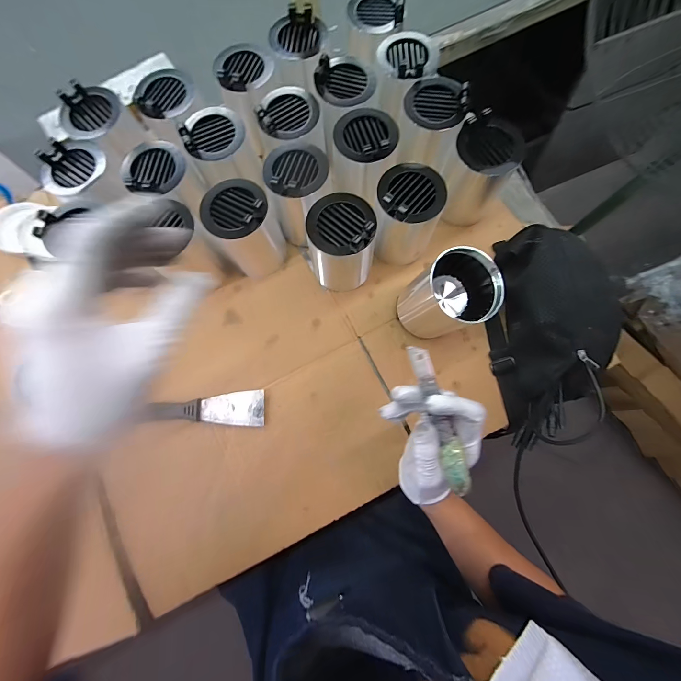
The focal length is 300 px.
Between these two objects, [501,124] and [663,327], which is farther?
[663,327]

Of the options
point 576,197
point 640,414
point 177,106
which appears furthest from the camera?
point 576,197

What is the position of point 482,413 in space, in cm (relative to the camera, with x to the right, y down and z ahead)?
(12.7, 6.5, 26.9)

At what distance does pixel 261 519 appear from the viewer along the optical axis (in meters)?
0.400

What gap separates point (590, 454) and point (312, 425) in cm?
130.9

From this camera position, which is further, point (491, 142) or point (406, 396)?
point (491, 142)

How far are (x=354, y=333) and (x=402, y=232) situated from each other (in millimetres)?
157

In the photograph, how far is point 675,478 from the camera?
3.719ft

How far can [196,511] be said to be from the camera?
40.9 cm

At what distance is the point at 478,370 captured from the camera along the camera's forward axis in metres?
0.428

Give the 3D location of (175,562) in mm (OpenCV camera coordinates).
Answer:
(-219, 294, 396)

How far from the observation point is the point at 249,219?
0.356 m

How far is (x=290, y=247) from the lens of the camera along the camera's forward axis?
476 millimetres

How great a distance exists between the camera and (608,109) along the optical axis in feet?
3.521

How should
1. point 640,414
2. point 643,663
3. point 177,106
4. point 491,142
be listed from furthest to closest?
point 640,414
point 177,106
point 491,142
point 643,663

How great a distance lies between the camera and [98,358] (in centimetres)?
17.5

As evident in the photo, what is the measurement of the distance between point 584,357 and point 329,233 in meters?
0.338

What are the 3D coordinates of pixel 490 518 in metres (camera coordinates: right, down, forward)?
(0.395, 0.470, 0.790)

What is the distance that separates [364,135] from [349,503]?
491mm

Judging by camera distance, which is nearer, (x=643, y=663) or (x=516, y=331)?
(x=643, y=663)

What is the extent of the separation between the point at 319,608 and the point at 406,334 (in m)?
0.385

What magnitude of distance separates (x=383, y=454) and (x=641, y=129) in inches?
58.21

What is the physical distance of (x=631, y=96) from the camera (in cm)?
102.3
